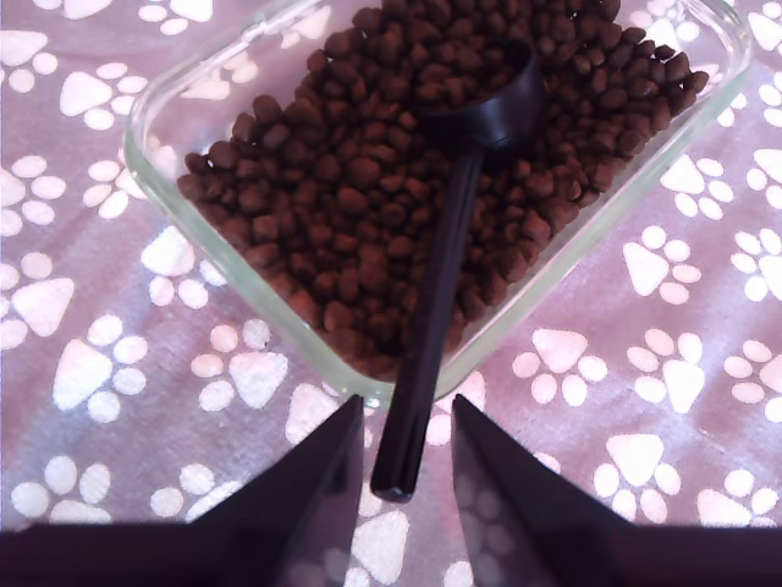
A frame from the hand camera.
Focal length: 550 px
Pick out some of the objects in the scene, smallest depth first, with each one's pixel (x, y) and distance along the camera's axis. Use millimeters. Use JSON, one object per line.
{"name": "brown kibble piece", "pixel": [301, 302], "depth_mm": 148}
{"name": "brown kibble piece", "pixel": [337, 316], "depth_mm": 148}
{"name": "brown kibble piece", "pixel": [347, 286], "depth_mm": 160}
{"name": "brown kibble piece", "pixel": [512, 264], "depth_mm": 161}
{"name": "brown kibble piece", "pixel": [259, 257], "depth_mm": 162}
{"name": "brown kibble piece", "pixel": [264, 229], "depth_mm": 163}
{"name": "clear glass container", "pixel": [196, 104], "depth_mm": 163}
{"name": "brown kibble piece", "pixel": [191, 186], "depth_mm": 166}
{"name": "brown kibble piece", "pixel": [534, 228], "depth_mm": 168}
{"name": "brown kibble piece", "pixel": [400, 247], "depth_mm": 171}
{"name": "brown kibble piece", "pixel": [222, 154], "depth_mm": 173}
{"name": "brown kibble piece", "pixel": [352, 202], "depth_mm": 178}
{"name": "black plastic scoop", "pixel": [512, 120], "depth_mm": 179}
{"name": "brown kibble piece", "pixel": [275, 137], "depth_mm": 181}
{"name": "brown kibble piece", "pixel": [266, 110], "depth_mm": 181}
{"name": "brown kibble piece", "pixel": [364, 173], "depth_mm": 182}
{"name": "brown kibble piece", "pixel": [697, 81], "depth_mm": 194}
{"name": "brown kibble piece", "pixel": [677, 69], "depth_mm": 196}
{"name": "brown kibble piece", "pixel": [664, 51], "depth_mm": 201}
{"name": "brown kibble piece", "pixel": [615, 98], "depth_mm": 202}

